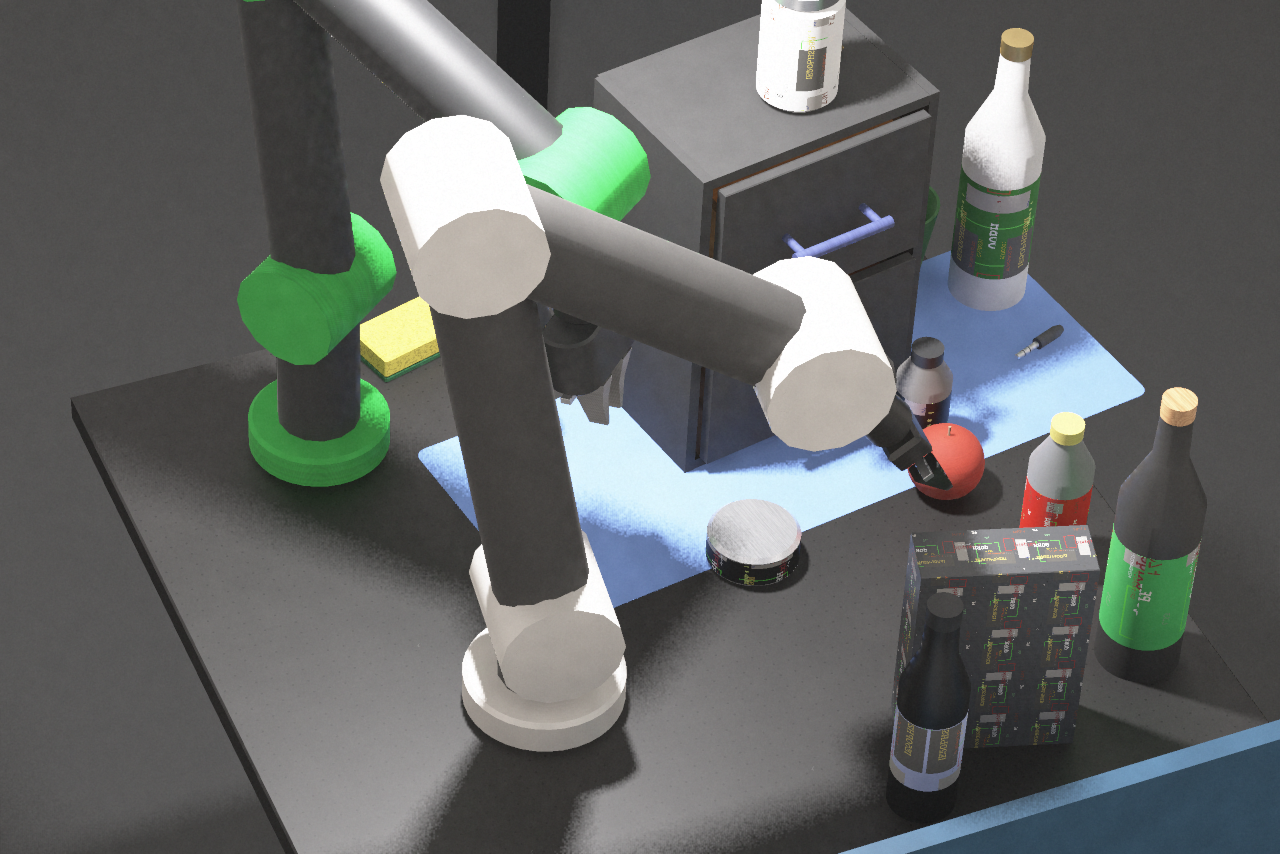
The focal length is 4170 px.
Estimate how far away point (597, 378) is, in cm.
354.3
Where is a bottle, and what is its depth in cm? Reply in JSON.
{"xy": [1153, 552], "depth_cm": 356.0}
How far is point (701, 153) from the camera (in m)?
3.64
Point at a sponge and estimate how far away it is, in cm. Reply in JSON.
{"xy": [399, 340], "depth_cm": 391.9}
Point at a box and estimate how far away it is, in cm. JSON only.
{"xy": [1009, 624], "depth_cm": 349.8}
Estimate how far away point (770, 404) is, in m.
3.33
